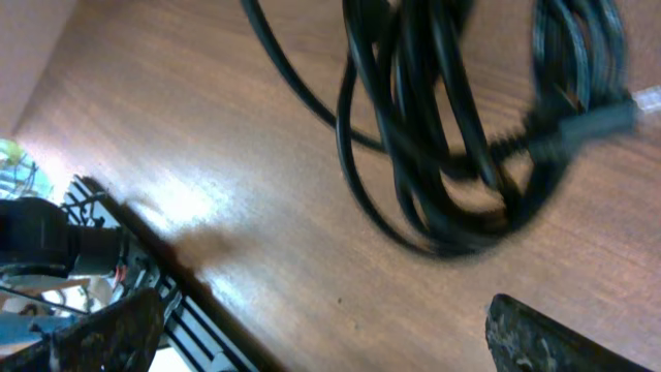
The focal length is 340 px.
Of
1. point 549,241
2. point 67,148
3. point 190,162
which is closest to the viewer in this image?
point 549,241

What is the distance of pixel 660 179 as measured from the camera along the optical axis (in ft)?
0.783

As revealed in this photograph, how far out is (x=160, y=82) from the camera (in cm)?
53.8

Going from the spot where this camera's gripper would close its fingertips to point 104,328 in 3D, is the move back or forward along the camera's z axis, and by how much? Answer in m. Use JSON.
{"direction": "back", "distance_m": 0.024}

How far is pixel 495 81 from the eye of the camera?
30.5 centimetres

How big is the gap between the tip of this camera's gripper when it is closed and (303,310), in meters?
0.267

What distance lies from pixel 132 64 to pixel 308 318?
0.536 meters

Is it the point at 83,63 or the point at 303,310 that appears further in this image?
the point at 83,63

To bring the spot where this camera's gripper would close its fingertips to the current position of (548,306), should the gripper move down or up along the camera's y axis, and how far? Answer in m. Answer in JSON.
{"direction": "down", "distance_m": 0.057}

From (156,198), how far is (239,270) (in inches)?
7.45

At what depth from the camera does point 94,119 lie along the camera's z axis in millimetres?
607

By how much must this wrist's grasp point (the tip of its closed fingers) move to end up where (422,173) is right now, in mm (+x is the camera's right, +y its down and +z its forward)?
(30, -39, 10)

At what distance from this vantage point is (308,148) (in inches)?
15.04

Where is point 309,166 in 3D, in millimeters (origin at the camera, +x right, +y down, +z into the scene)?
(-20, -21, 376)

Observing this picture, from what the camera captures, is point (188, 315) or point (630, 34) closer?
point (630, 34)

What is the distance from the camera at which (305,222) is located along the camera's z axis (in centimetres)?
36.3

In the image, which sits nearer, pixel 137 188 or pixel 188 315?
pixel 188 315

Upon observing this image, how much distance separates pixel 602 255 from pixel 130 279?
1.607ft

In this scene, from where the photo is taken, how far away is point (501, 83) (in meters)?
0.302

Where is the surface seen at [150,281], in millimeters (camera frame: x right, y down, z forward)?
(-221, 119, 414)

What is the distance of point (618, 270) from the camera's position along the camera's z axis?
0.239m

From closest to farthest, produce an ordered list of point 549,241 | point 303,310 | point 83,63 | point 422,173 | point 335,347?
point 422,173 → point 549,241 → point 335,347 → point 303,310 → point 83,63

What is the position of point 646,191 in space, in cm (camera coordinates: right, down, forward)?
(23.1, 0.4, 24.1)

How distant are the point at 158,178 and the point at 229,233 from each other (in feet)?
0.551

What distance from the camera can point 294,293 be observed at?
0.352 metres

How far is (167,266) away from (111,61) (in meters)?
0.431

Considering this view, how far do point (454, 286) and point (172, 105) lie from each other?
461 millimetres
